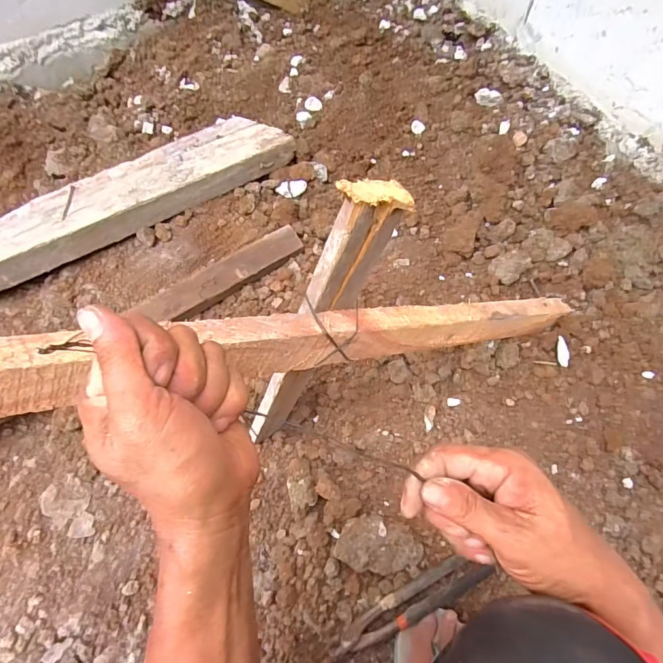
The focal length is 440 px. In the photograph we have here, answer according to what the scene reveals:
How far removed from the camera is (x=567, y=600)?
0.251 m

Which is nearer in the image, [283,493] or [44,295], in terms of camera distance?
[283,493]

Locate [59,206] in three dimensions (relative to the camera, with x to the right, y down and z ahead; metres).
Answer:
(-0.465, -0.214, 0.748)

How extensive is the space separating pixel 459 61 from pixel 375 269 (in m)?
0.525

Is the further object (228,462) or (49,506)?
(49,506)

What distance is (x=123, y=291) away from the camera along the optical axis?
77.2cm

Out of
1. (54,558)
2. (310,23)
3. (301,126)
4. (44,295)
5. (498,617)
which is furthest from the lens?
(310,23)

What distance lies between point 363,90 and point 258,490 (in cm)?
79.3

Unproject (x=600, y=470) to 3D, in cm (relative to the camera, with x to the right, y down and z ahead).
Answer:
(37.8, 19.5, 61.6)

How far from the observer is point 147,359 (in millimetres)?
220

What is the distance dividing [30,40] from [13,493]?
0.934 metres

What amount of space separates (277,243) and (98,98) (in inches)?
22.26

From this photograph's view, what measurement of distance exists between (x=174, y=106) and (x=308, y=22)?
1.553 ft

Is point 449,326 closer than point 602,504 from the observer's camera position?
Yes

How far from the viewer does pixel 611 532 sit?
57.6 cm

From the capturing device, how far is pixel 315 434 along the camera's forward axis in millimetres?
681

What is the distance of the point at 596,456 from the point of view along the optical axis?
626 mm

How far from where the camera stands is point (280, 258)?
2.553 feet

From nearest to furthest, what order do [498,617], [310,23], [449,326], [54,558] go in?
1. [498,617]
2. [449,326]
3. [54,558]
4. [310,23]

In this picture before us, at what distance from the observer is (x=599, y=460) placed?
624mm

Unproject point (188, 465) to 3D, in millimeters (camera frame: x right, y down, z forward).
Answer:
(-67, 63, 205)

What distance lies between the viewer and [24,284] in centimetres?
76.8

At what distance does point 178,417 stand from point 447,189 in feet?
2.584
